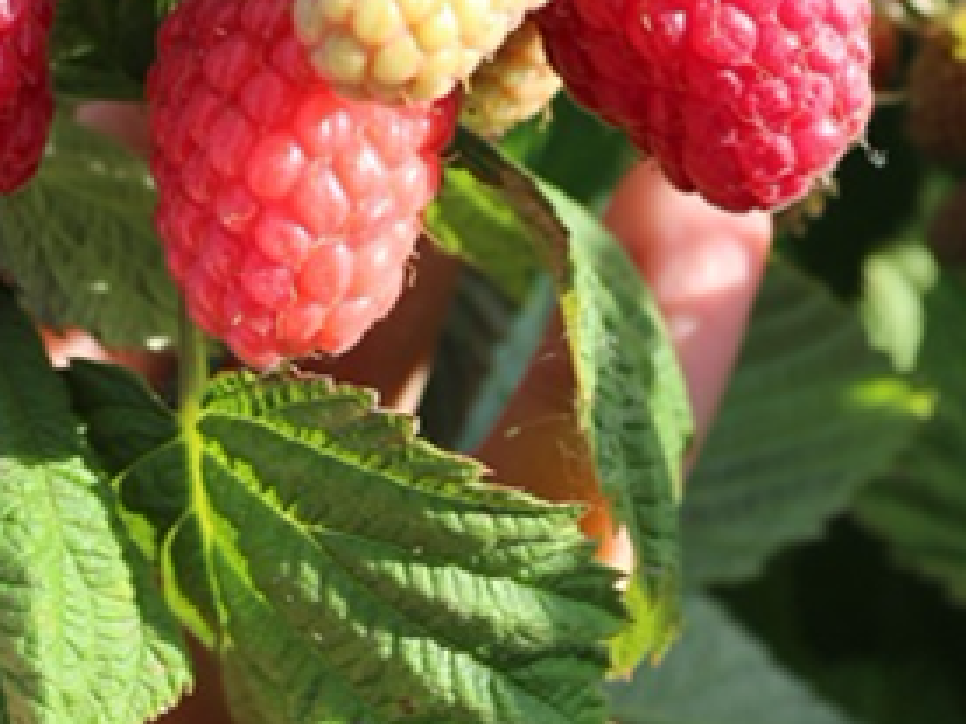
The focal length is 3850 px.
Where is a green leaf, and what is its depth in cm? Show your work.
Position in the image: (610, 389)
Opposite edges: (498, 152), (673, 634)
Size in pixels = √((673 − 498)² + (634 − 152)²) = 513 px
True size ≈ 3.5 cm
Depth = focal length × true size / size in pixels = 3850 × 3.5 / 513 = 26.3 cm
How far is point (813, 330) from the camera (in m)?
0.359
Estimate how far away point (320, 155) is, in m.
0.239
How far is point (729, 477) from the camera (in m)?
0.360
